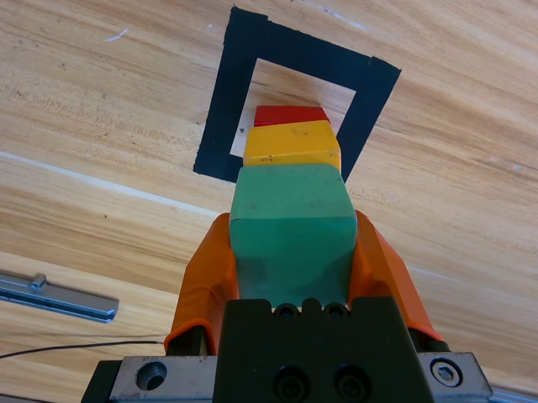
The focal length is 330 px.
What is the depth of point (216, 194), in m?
0.236
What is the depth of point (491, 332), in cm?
30.7
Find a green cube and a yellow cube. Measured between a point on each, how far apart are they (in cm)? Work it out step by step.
Green cube: at (292, 217), depth ≈ 10.8 cm
Yellow cube: at (305, 142), depth ≈ 14.4 cm
Difference in the image plane ≈ 3.3 cm
Depth difference = 14.4 - 10.8 = 3.6 cm
Distance = √(difference in the image plane² + depth difference²) = √(3.3² + 3.6²) = 4.9 cm
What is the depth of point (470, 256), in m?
0.262
